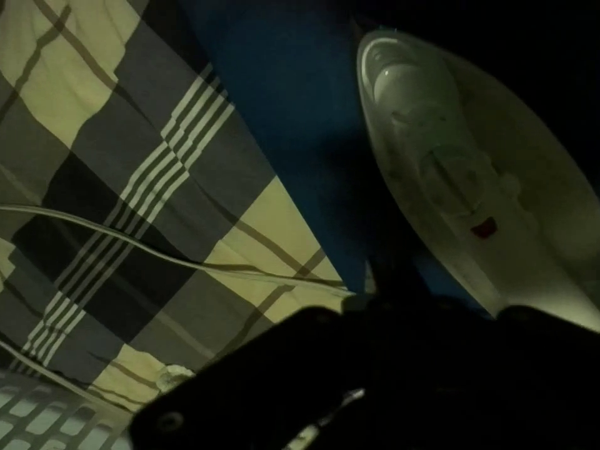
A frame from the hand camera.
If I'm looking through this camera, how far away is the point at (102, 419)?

The camera sees the point at (102, 419) at a depth of 59 cm.

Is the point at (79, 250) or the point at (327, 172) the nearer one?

Of the point at (79, 250) and the point at (327, 172), the one in front from the camera's view is the point at (327, 172).

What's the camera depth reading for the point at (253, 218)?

From where the picture was taken, the point at (253, 218) is about 41 cm away.

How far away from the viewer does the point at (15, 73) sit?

The point at (15, 73) is at a depth of 43 cm.

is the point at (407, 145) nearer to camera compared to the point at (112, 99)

Yes.

